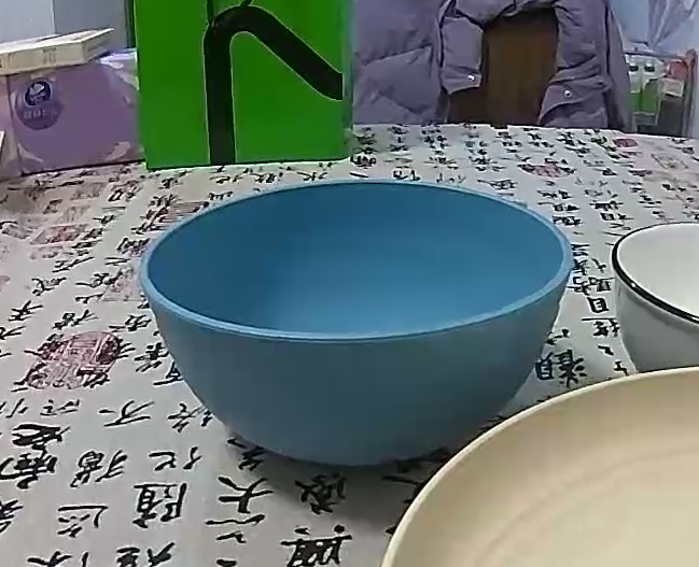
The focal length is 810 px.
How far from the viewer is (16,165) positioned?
0.71 meters

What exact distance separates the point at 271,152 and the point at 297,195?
34.3cm

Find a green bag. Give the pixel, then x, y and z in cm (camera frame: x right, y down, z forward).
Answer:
(240, 2), at (-9.2, -23.4, 63.6)

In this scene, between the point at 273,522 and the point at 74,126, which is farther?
the point at 74,126

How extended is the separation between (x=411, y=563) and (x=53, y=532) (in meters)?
0.14

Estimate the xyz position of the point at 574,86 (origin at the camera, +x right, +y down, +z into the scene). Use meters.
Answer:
(0.353, -0.332, 1.255)

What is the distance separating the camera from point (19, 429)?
318 millimetres

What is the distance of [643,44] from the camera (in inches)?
92.44

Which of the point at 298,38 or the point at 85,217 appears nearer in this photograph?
the point at 85,217

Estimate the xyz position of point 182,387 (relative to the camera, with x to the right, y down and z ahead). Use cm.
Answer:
(-7.2, 4.3, 34.3)

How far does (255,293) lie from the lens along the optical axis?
0.34 m

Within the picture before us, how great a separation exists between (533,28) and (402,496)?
116.2 centimetres

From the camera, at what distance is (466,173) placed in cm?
62.2

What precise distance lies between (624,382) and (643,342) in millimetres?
64

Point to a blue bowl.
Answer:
(357, 331)

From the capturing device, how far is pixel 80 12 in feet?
9.71

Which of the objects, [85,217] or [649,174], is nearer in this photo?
[85,217]

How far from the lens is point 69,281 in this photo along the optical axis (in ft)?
1.53

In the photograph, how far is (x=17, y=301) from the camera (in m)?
0.44
